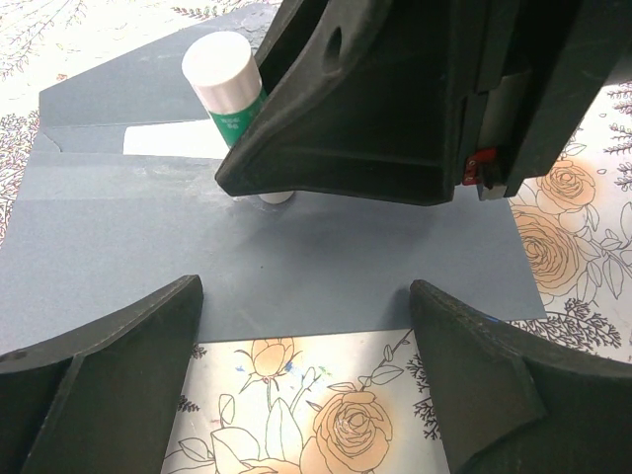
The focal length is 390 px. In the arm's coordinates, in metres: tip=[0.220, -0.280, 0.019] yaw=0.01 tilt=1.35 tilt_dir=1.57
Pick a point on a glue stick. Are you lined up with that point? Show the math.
Glue stick: pixel (220, 69)
Going straight down, the gripper lands at: (304, 291)
Error right in the picture ≈ -0.025 m
Error up in the picture ≈ 0.037 m
Picture right, in the arm's axes = (cos(yaw), sin(yaw)) = (cos(0.01), sin(0.01)) = (1.000, 0.010)
Picture up, in the arm's axes = (-sin(yaw), cos(yaw)) = (-0.010, 1.000)
Move = error right * picture right + error up * picture up = -0.025 * (1.000, 0.010) + 0.037 * (-0.010, 1.000) = (-0.025, 0.037) m
Target = tip + move = (0.220, -0.280) + (-0.025, 0.037) = (0.195, -0.243) m
Length of the move = sqrt((-0.025)^2 + 0.037^2) = 0.045 m
Lined up (within 0.02 m)? 0.045 >= 0.02, so no
